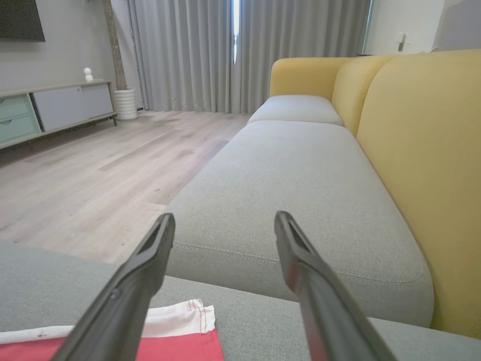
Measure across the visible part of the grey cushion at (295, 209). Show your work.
True span ≈ 51.6 cm
Opposite edges: (185, 187), (410, 232)
Span in pixels = sqrt((410 - 185)^2 + (232 - 187)^2) = 229 px
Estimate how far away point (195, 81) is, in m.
3.355
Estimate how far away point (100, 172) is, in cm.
164.3
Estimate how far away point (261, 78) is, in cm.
310.5
